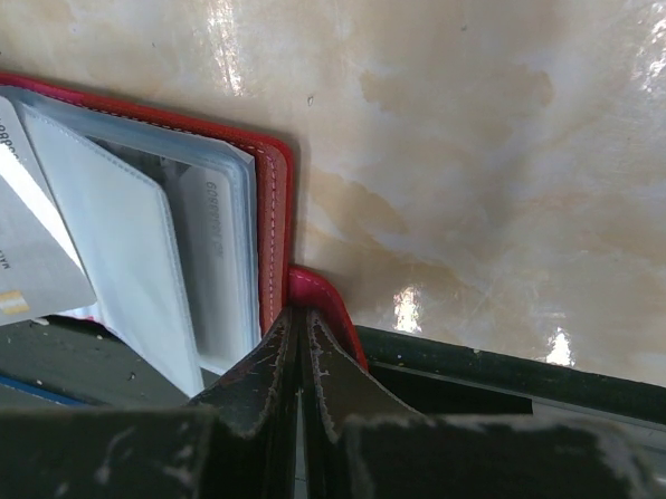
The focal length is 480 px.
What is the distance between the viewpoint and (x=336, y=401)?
0.08 metres

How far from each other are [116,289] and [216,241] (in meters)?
0.05

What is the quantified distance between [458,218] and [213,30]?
0.07 m

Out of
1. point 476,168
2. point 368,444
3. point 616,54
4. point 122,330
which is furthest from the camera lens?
point 122,330

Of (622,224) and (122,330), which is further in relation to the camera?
(122,330)

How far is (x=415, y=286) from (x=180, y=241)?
2.58 inches

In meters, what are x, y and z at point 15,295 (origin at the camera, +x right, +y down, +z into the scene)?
(-0.108, 0.016, 0.159)

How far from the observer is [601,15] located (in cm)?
8.0

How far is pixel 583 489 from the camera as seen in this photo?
0.101 ft

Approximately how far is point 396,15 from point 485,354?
0.11 m

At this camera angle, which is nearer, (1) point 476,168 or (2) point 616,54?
(2) point 616,54

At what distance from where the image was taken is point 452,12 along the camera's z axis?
87mm

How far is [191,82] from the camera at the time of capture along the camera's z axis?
0.11 metres

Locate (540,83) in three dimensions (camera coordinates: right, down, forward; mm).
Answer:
(38, -31, 89)

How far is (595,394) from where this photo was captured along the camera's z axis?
15.6 centimetres

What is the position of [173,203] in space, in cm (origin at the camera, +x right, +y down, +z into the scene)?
(-4.2, -1.2, 12.5)

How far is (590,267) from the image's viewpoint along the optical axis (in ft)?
0.36

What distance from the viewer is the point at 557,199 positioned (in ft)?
0.34

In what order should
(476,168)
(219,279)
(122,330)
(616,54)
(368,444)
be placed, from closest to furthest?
(368,444) < (616,54) < (476,168) < (219,279) < (122,330)

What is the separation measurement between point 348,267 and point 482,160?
0.05 m

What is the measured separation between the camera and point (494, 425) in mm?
33

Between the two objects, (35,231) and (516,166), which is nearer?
(516,166)
